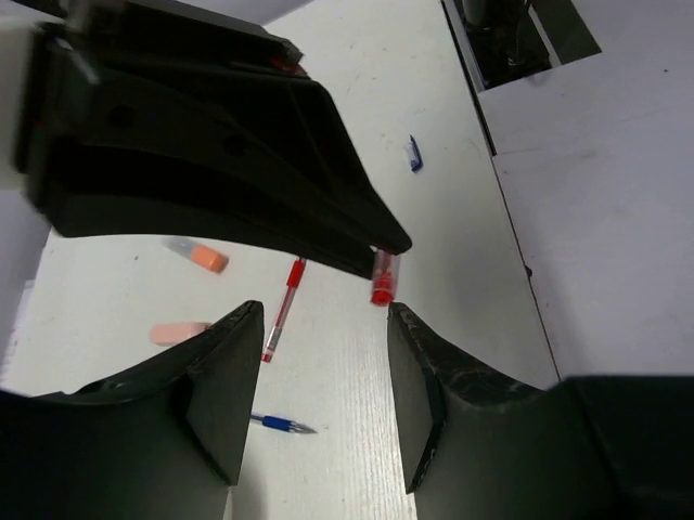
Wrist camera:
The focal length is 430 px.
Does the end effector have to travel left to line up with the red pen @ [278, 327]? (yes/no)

yes

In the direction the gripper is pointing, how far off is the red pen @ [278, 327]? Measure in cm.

About 15.1 centimeters along the axis.

